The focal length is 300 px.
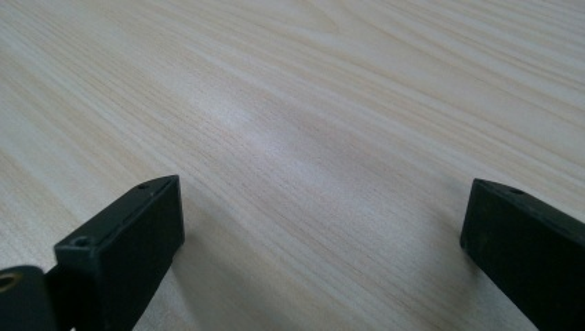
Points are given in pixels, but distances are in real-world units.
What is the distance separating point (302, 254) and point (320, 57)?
88mm

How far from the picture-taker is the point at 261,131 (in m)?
0.118

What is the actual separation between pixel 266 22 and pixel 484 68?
0.103 metres

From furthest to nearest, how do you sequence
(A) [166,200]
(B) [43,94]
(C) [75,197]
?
(B) [43,94], (C) [75,197], (A) [166,200]

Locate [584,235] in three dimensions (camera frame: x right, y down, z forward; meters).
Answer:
(0.056, 0.013, 0.057)

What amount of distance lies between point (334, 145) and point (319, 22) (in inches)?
2.78

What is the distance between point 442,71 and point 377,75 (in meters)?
0.029

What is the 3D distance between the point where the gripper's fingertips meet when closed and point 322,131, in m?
0.021

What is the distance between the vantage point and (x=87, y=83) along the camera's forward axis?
0.425ft

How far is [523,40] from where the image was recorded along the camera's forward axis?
14.1 centimetres

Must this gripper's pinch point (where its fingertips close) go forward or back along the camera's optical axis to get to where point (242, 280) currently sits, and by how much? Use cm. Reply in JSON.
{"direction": "back", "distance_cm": 2.0}

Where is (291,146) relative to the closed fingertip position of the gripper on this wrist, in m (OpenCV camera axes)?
(-0.009, -0.014, 0.002)

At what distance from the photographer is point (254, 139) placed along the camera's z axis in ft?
0.382

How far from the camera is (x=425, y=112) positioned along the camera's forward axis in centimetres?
12.2

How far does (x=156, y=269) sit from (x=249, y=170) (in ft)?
0.163

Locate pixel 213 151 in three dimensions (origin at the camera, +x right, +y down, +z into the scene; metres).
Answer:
(-0.030, -0.005, 0.114)

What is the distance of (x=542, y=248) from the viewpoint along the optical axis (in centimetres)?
6.1

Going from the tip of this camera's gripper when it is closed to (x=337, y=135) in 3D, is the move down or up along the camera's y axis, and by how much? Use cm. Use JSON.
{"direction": "up", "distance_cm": 1.8}

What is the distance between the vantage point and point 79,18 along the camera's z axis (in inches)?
5.86

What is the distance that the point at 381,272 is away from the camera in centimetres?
9.4

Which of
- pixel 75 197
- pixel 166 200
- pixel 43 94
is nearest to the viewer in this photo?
pixel 166 200

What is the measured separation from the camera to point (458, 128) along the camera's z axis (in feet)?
0.388

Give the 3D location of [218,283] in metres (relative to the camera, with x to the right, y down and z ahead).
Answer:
(-0.023, 0.037, 0.092)

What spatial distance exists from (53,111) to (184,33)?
0.066 m

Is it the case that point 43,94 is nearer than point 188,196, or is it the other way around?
point 188,196

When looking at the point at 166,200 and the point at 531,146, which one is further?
the point at 531,146
